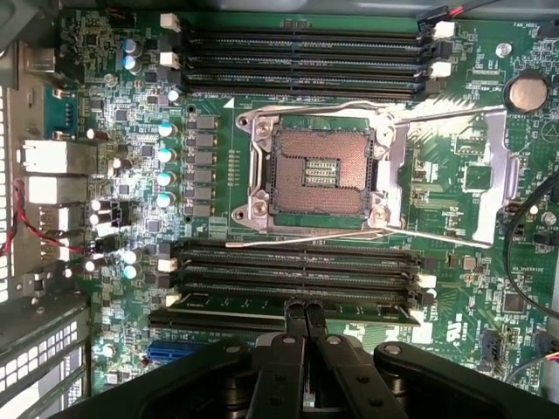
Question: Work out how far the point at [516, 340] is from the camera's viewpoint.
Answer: 20.6 cm

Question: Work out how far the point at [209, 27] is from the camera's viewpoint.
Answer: 19.8 cm

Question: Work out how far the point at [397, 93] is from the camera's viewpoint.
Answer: 19.5 cm

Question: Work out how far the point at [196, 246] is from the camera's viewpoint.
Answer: 20.7 cm

